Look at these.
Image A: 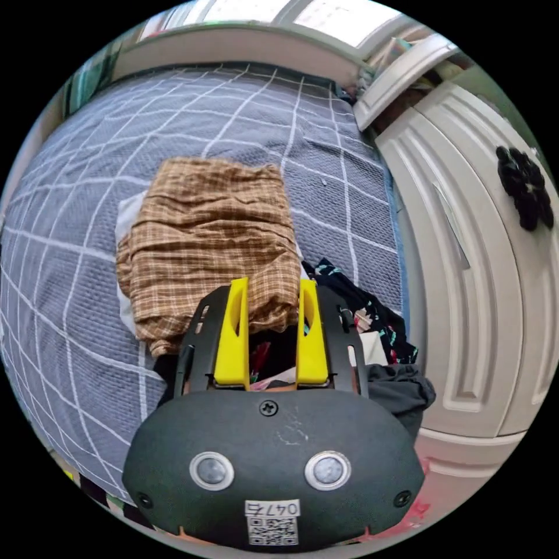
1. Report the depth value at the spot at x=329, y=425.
3.9 cm from the camera.
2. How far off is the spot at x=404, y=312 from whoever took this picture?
Around 31.6 cm.
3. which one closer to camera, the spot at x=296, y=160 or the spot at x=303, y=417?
The spot at x=303, y=417 is nearer the lens.
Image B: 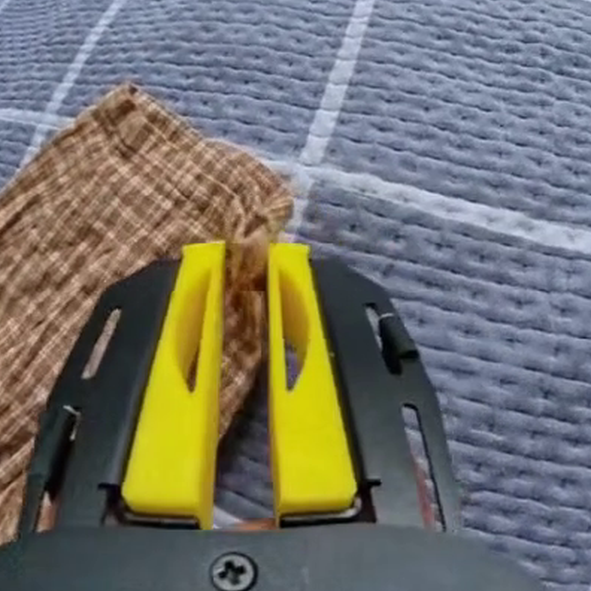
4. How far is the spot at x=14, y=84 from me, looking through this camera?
The depth is 26.9 cm.
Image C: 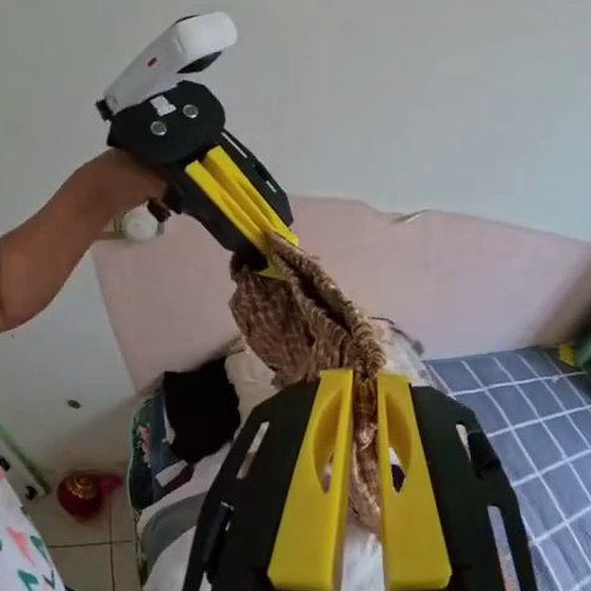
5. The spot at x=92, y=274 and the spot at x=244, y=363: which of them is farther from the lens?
I'd go with the spot at x=244, y=363.
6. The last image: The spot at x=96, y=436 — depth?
The spot at x=96, y=436 sits about 120.4 cm away.
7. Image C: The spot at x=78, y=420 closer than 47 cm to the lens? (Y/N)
N
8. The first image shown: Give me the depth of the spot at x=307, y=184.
Around 34.6 cm.
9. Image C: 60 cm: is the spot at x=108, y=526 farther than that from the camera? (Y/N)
Y
